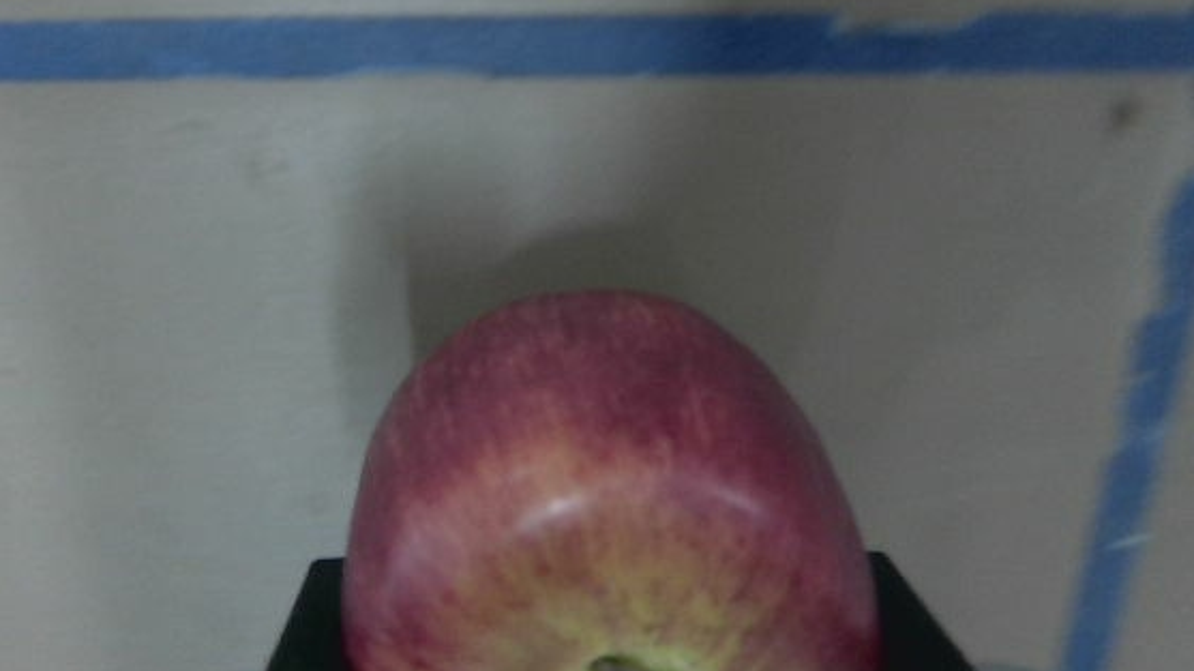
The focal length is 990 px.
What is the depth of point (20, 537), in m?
0.196
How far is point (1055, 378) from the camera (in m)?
0.180
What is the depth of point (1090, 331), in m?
0.177
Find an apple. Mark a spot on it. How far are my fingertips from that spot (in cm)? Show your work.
Where the fingertips would meet: pixel (595, 594), depth ~ 16.0 cm
Apple: pixel (605, 554), depth ~ 10.9 cm
Forward = object depth - fingertip depth = 10.9 - 16.0 = -5.1 cm
Right of the fingertips ~ -0.3 cm
Down from the fingertips ~ -2.3 cm
Total distance = sqrt(forward**2 + right**2 + down**2) = sqrt((-5.1)**2 + (-0.3)**2 + (-2.3)**2) = 5.6 cm
